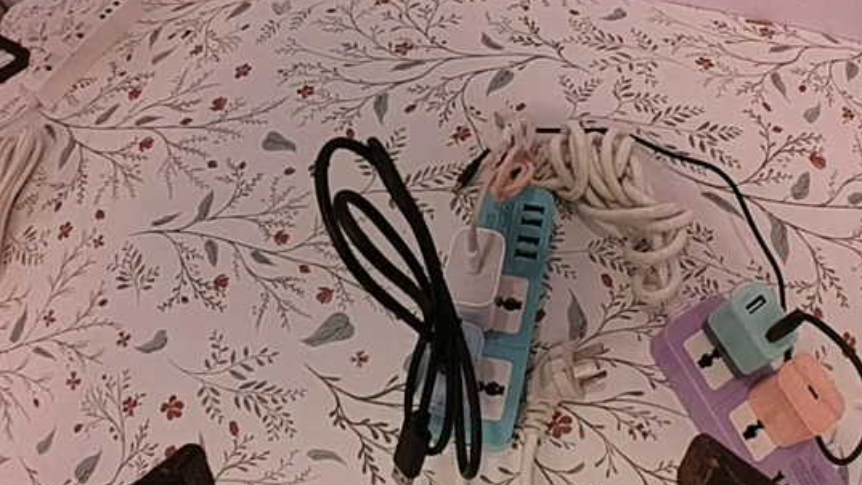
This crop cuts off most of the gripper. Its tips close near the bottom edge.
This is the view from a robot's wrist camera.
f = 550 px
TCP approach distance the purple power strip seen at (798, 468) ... 8.3 centimeters
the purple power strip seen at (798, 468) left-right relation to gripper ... right
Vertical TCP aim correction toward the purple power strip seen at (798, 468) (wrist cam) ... down
